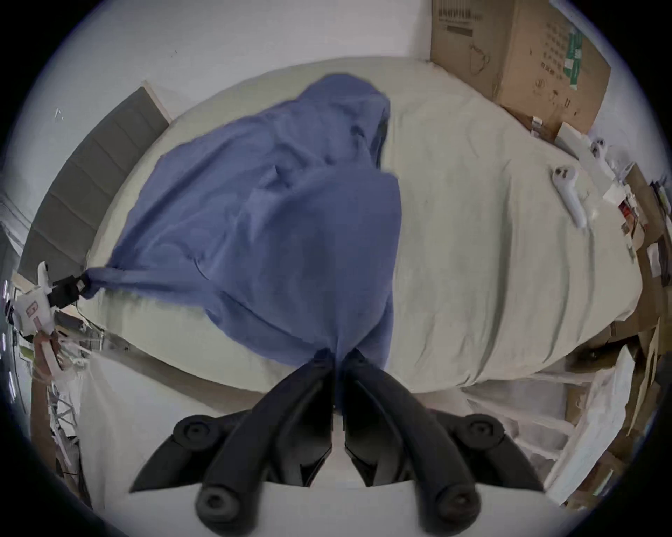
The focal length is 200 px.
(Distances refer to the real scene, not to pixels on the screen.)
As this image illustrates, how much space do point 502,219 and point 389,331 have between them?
18.9 centimetres

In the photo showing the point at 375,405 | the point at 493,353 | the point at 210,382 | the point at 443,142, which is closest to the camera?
the point at 375,405

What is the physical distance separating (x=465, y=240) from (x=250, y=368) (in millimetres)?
243

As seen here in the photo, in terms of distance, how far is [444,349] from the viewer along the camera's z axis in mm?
143

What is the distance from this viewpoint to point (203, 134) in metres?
0.377

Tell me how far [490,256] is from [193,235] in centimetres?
33.3

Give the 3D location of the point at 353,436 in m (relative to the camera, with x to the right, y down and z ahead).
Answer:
(0.009, 0.083, 0.075)

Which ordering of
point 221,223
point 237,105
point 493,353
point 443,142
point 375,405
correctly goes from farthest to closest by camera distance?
point 237,105 → point 443,142 → point 221,223 → point 493,353 → point 375,405

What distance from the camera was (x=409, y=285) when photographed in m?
0.164

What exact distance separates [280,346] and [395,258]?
125 millimetres

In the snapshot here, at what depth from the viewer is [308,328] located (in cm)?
15.3

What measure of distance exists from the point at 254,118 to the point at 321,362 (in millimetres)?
443

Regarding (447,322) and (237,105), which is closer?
(447,322)

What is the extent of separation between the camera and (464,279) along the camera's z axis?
0.160m

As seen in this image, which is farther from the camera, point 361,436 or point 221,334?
point 221,334

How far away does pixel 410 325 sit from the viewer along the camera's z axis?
15.3 cm

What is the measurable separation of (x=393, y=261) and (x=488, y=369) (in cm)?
13.7

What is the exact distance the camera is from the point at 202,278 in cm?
18.0

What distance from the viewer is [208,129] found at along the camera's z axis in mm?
385

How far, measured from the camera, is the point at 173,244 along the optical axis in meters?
0.198

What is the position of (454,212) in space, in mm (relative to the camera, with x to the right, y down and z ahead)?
(129, -62, 187)

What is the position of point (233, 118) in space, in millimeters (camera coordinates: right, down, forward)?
(-265, -390, 374)

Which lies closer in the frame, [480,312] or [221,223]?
[480,312]
